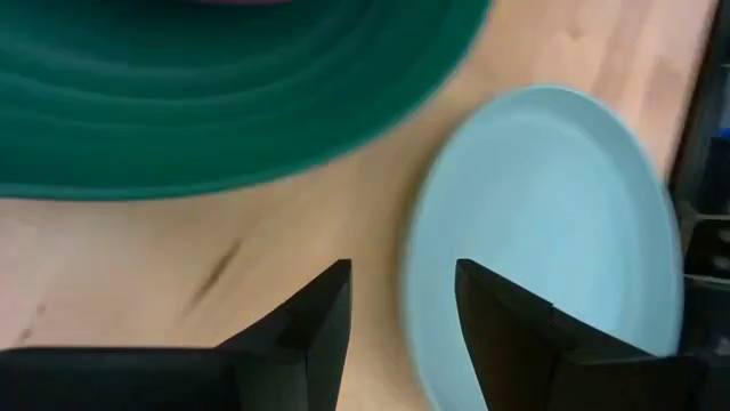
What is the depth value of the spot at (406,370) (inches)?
About 6.7 in
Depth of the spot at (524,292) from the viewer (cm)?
About 8.2 cm
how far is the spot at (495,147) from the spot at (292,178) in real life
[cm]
About 11.3 cm
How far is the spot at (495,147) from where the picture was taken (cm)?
About 19.9 cm
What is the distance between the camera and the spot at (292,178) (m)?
About 0.149 m
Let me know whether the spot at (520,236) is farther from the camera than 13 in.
No
